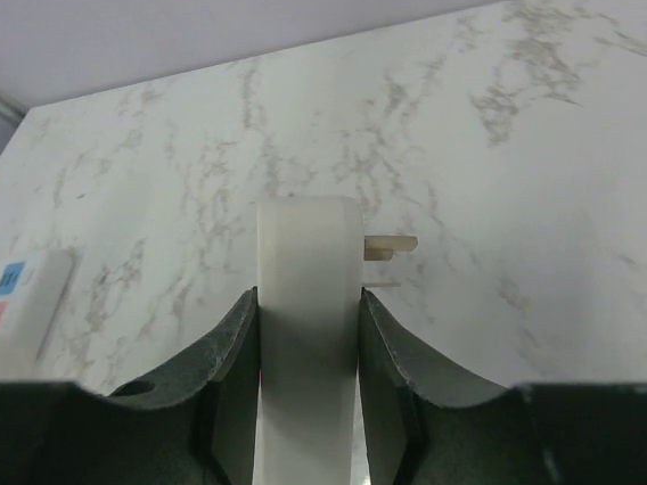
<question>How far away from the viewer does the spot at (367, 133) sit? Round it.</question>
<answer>Estimated at 34 centimeters.</answer>
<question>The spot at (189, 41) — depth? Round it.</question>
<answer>The depth is 48 centimeters.</answer>
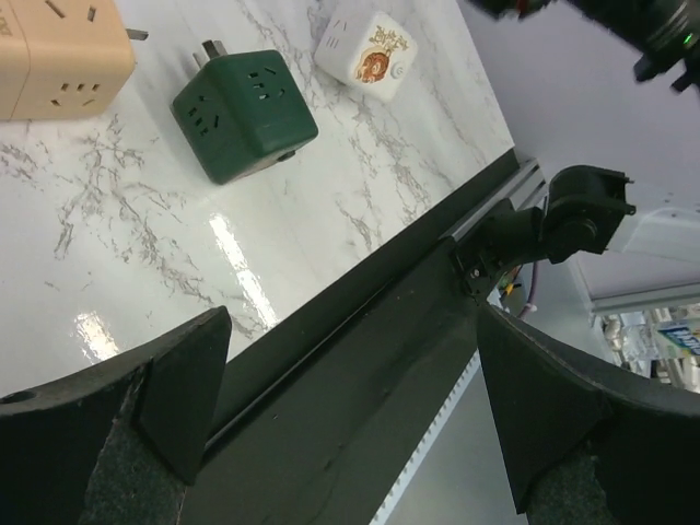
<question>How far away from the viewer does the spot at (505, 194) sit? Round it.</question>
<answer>Estimated at 61 centimeters.</answer>
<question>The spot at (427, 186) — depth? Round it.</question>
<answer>The depth is 46 centimeters.</answer>
